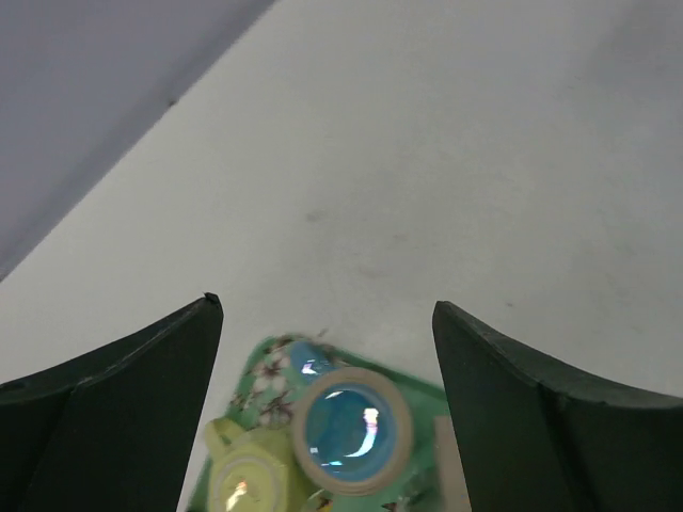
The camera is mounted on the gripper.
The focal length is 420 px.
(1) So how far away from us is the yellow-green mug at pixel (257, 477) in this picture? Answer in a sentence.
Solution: Seen from the camera, the yellow-green mug at pixel (257, 477) lies at a depth of 28.3 cm.
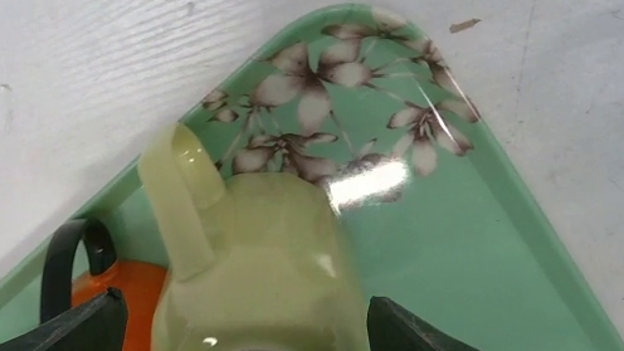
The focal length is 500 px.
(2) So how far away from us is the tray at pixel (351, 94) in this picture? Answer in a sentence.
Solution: Seen from the camera, the tray at pixel (351, 94) lies at a depth of 21.4 cm.
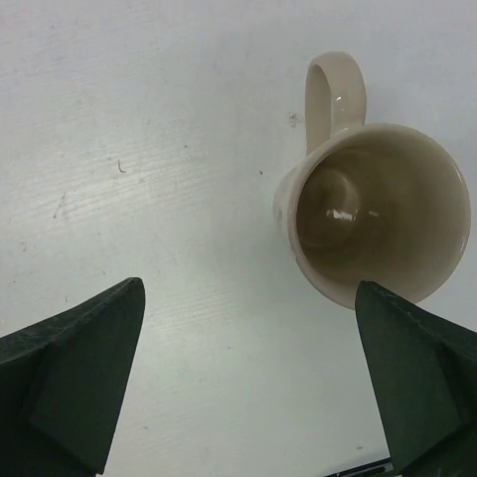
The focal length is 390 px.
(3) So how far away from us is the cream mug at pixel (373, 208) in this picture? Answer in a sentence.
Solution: Seen from the camera, the cream mug at pixel (373, 208) lies at a depth of 29.8 cm.
